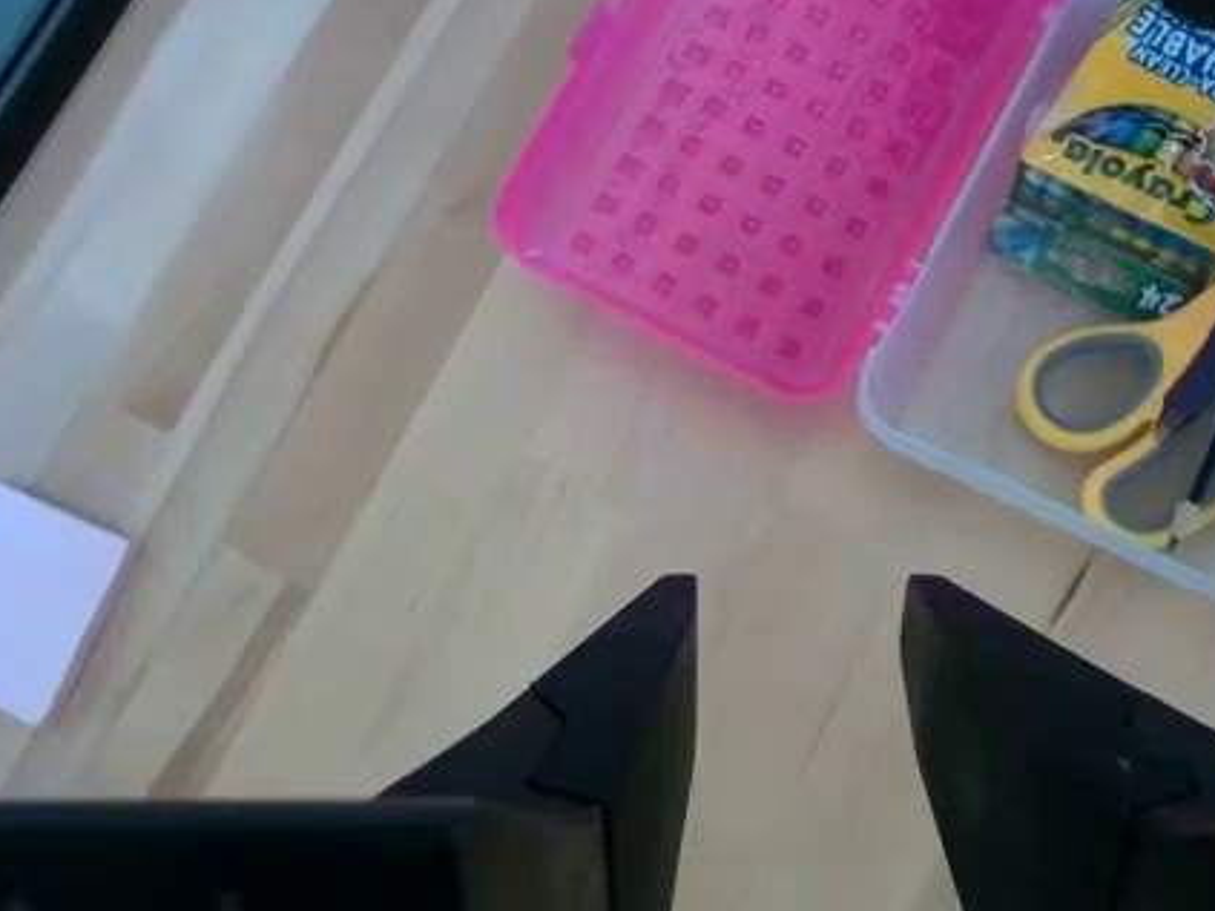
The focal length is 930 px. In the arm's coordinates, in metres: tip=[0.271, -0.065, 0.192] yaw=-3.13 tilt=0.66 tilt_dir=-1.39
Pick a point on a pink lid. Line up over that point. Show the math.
Pink lid: at (751, 150)
Going straight down, the gripper lands at: (828, 713)
Gap right in the image ≈ -0.021 m
Gap up in the image ≈ 0.201 m
Image right, in the arm's axes = (cos(yaw), sin(yaw)) = (cos(-3.13), sin(-3.13)) = (-1.000, -0.012)
Image up, in the arm's axes = (-sin(yaw), cos(yaw)) = (0.012, -1.000)
Move = gap right × image right + gap up × image up = -0.021 × (-1.000, -0.012) + 0.201 × (0.012, -1.000) = (0.023, -0.201) m
Goal = tip + move = (0.271, -0.065) + (0.023, -0.201) = (0.294, -0.266) m
Distance to move = √(0.023² + (-0.201)²) = 0.202 m
Lined up before the move (within 0.02 m)? 0.202 ≥ 0.02, so no
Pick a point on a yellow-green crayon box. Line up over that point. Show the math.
Yellow-green crayon box: at (1158, 148)
Going straight down, the gripper lands at: (828, 713)
Gap right in the image ≈ 0.112 m
Gap up in the image ≈ 0.170 m
Image right, in the arm's axes = (cos(yaw), sin(yaw)) = (cos(-3.13), sin(-3.13)) = (-1.000, -0.012)
Image up, in the arm's axes = (-sin(yaw), cos(yaw)) = (0.012, -1.000)
Move = gap right × image right + gap up × image up = 0.112 × (-1.000, -0.012) + 0.170 × (0.012, -1.000) = (-0.110, -0.171) m
Goal = tip + move = (0.271, -0.065) + (-0.110, -0.171) = (0.161, -0.236) m
Distance to move = √((-0.110)² + (-0.171)²) = 0.203 m
Lined up before the move (within 0.02 m)? 0.203 ≥ 0.02, so no
